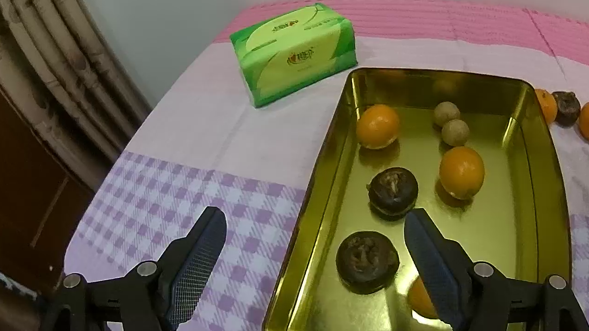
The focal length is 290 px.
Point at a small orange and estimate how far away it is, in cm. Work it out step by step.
Location: (378, 127)
Edge pixels: (378, 104), (378, 148)
Size in the image = 148 - 104 = 44 px
Physical size ≈ 3.7 cm
Distance = focal length · physical size / size in the image = 290 · 3.7 / 44 = 24.4 cm
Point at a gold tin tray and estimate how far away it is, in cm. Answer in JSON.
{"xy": [514, 225], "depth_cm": 17.1}
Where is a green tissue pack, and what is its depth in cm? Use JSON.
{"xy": [283, 54], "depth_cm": 29.0}
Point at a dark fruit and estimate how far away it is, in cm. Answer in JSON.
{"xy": [368, 260], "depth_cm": 16.3}
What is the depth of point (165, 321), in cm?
5.6
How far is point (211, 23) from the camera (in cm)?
63.1
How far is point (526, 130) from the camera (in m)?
0.205
